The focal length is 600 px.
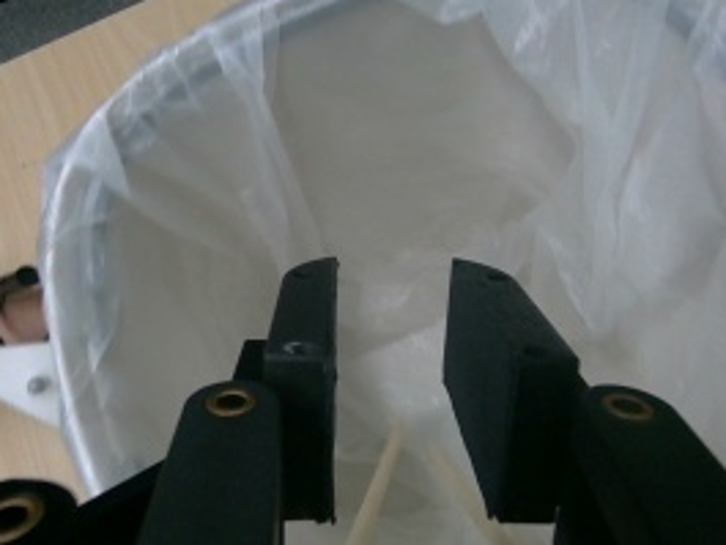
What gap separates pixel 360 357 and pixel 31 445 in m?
0.217

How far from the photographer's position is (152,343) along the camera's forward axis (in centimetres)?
17.7

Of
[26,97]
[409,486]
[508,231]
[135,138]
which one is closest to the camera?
[135,138]

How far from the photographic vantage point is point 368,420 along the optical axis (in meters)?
0.363

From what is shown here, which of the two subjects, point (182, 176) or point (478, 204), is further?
point (478, 204)

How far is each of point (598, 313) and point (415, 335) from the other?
12.5 cm

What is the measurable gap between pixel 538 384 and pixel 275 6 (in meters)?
0.142

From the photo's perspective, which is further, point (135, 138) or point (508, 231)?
point (508, 231)

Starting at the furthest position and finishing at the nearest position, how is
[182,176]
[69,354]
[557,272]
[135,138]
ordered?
[557,272] → [182,176] → [135,138] → [69,354]

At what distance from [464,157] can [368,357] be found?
5.51 inches

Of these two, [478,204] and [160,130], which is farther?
[478,204]

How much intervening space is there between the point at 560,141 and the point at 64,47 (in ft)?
1.367

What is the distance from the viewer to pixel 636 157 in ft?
0.672

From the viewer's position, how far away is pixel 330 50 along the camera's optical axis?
193mm

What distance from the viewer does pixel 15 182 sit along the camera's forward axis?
0.429 metres

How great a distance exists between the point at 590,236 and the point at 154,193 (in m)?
0.166

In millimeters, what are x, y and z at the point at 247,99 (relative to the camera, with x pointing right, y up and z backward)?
(-36, 53, -182)

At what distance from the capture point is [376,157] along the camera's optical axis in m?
0.274

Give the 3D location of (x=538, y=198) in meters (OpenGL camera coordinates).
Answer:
(0.082, 0.035, -0.283)

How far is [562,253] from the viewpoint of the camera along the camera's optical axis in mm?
275

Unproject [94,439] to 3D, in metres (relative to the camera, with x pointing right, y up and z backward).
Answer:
(-0.062, -0.039, -0.136)

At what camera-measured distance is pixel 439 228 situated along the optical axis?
0.342 m

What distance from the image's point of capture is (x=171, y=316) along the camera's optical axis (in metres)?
0.201
